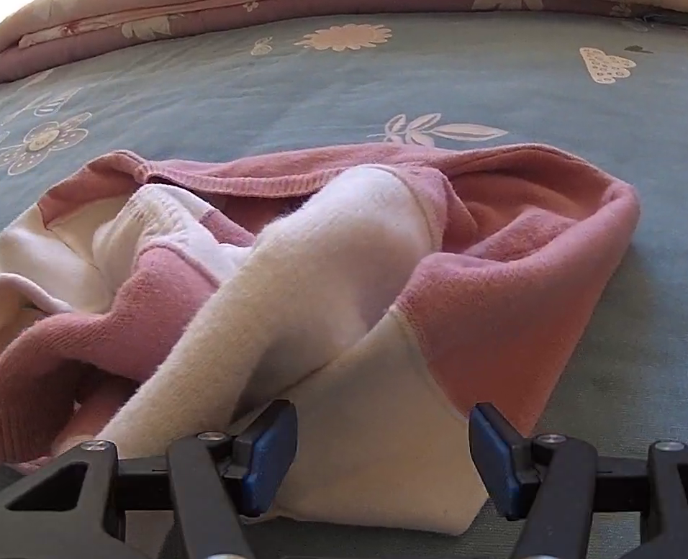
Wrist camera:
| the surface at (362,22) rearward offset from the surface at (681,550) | 77 centimetres |
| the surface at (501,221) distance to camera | 32 centimetres |
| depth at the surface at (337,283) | 18 centimetres |
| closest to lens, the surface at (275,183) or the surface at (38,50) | The surface at (275,183) |
